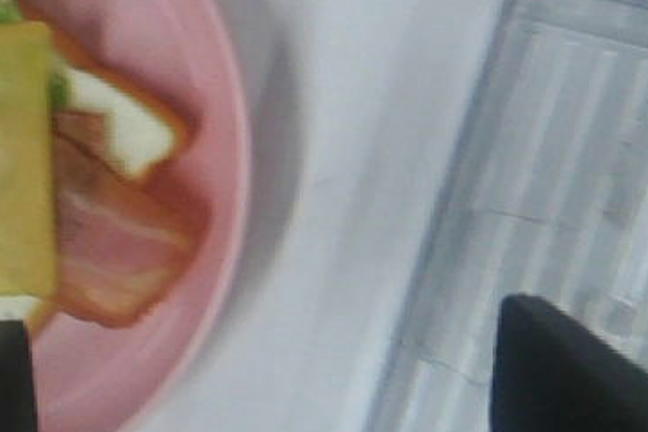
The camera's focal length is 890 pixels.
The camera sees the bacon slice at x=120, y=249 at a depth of 259 mm.
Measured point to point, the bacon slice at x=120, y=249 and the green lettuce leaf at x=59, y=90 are 49 mm apart.
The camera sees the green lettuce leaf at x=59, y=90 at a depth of 258 mm.
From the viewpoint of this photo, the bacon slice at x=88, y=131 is 255 mm away.
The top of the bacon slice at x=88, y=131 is 36 mm above the work surface.
